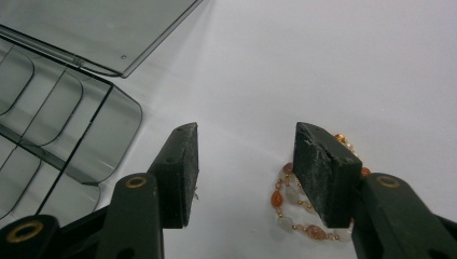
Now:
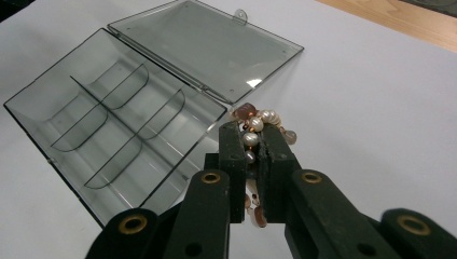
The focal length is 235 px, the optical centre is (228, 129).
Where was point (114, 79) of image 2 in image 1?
out of view
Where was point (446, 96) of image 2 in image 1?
[397, 0]
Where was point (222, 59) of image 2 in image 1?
[122, 19]
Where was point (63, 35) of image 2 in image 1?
out of view
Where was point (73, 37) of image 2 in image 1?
out of view
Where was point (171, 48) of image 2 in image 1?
[58, 18]
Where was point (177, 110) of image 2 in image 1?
[78, 98]
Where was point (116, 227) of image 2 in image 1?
on the gripper
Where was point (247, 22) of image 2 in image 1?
out of view
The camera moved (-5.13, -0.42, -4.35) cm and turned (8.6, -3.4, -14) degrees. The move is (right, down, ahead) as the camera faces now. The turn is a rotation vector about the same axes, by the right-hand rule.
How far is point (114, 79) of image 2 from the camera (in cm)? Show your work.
Same point in image 1: out of view, so can't triangulate
Estimated depth ≈ 27.6 cm
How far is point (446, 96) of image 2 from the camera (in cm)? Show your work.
Same point in image 1: (397, 0)
Lens distortion: small
Without the rotation = (397, 0) rotated by (-8.6, 3.4, 14) degrees = (431, 82)
Shift in x = 431 - 446 = -15 px
Pixels from centre = 431 - 228 = 203 px
Depth = (focal length · move right - pixels from centre · move ahead) / shift = (235 · (-5.13) - 203 · (-4.35)) / (-15) = (-1205.55 - (-883.05)) / (-15) = -322.5 / (-15) = 21.5 cm
